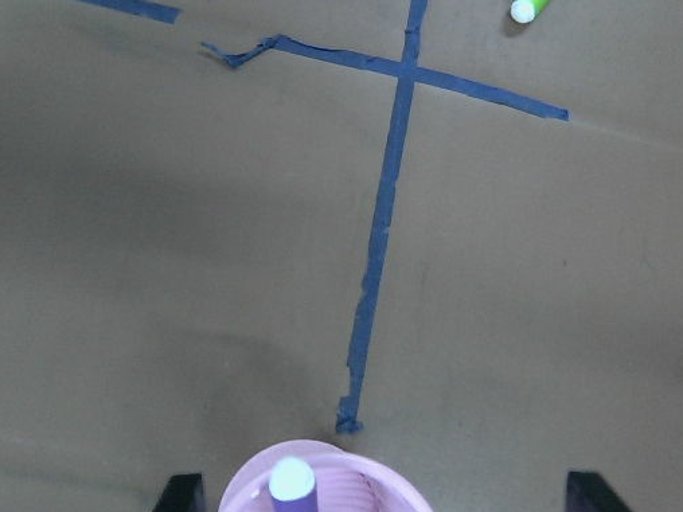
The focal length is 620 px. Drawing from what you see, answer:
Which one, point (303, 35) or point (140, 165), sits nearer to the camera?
point (140, 165)

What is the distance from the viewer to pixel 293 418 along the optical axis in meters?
0.364

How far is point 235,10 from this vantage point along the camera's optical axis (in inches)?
15.30

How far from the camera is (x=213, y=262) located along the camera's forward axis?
0.365 m

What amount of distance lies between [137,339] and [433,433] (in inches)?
7.31

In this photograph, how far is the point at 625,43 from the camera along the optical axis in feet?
1.483

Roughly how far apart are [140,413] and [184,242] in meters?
0.099

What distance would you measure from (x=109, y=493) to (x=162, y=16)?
278 millimetres

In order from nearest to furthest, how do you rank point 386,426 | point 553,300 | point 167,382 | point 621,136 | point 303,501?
point 303,501, point 167,382, point 386,426, point 553,300, point 621,136

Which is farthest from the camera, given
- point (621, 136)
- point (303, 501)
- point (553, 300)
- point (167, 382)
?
point (621, 136)

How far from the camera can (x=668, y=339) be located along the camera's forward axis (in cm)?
43.0

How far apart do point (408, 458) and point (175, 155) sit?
23.0 cm

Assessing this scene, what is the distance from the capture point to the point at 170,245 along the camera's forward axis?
0.361m

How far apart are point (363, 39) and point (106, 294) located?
0.742 ft

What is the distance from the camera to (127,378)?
0.347m

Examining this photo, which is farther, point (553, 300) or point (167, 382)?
point (553, 300)

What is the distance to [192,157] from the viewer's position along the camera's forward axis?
0.371 metres

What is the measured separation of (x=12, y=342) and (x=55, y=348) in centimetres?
2.2

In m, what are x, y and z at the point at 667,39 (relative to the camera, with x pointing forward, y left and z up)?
(0.461, -0.242, 0.161)

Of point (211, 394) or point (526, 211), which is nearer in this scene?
point (211, 394)

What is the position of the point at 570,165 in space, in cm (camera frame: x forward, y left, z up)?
(42.9, -15.8, 6.2)

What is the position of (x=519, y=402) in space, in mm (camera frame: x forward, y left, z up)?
(399, -114, -94)

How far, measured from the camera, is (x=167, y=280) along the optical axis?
1.175 ft
